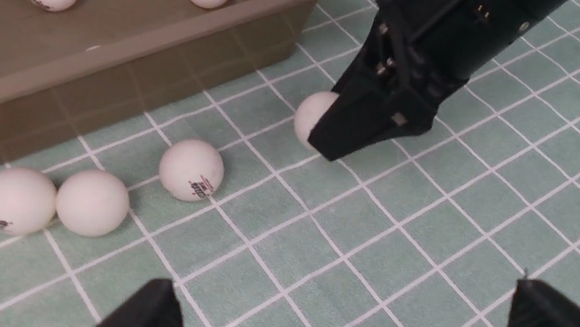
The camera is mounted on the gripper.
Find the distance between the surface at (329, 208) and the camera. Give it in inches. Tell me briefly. Approximately 17.6 inches.
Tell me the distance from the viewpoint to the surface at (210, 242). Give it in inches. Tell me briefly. Around 16.5 inches.
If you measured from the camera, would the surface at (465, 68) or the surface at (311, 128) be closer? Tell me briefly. The surface at (465, 68) is closer.
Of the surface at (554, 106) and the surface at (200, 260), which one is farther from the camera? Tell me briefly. Probably the surface at (554, 106).
